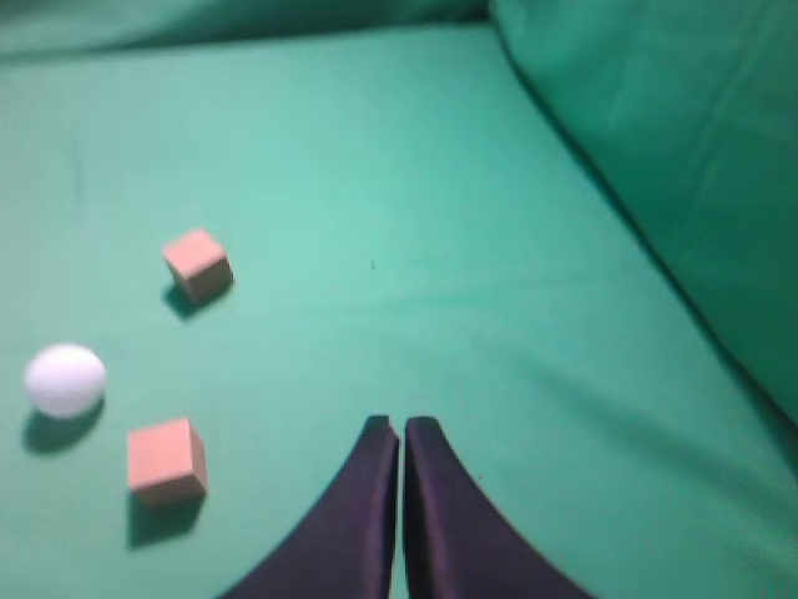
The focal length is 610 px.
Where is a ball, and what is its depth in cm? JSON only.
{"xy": [65, 374], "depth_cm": 32.7}
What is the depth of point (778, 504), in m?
0.312
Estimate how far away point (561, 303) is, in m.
0.398
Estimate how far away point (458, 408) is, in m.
0.350
